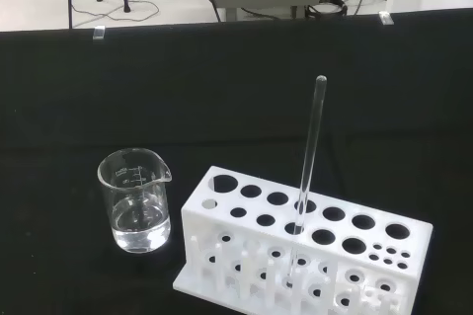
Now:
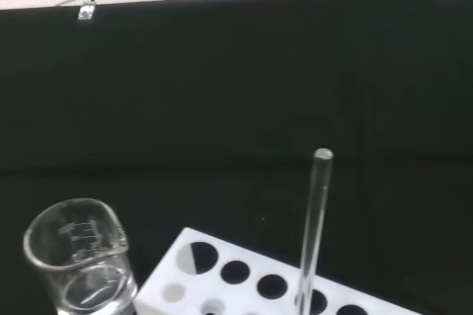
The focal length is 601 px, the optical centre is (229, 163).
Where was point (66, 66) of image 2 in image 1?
[89, 73]
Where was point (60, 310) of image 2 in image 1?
[118, 233]
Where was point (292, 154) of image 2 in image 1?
[277, 133]
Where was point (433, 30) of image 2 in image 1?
[378, 47]
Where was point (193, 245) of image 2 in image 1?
[218, 176]
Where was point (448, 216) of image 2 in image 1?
[395, 171]
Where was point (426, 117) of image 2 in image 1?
[376, 107]
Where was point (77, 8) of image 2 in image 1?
[90, 30]
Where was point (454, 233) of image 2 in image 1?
[400, 182]
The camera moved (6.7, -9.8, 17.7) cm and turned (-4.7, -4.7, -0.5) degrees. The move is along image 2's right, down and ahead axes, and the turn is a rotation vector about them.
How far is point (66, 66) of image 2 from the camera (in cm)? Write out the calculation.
In image 1: (89, 73)
Lens distortion: small
With the camera's turn undone = (89, 73) rotated by (4.7, 4.7, 0.5) degrees = (139, 23)
Parallax in x = 139 - 66 = 73 px
Pixels from centre = 139 - 229 = -90 px
Depth = (focal length * move right - pixels from centre * move ahead) / parallax = (601 * 6.7 - (-90) * 17.7) / 73 = (4026.7 - (-1593)) / 73 = 5619.7 / 73 = 77.0 cm
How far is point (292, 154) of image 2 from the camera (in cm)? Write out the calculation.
In image 1: (277, 133)
Lens distortion: small
With the camera's turn undone = (277, 133) rotated by (4.7, 4.7, 0.5) degrees = (328, 83)
Parallax in y = 83 - 154 = -71 px
Pixels from centre = 83 - 163 = -80 px
Depth = (focal length * move down - pixels from centre * move ahead) / parallax = (601 * (-9.8) - (-80) * 17.7) / (-71) = (-5889.8 - (-1416)) / (-71) = -4473.8 / (-71) = 63.0 cm
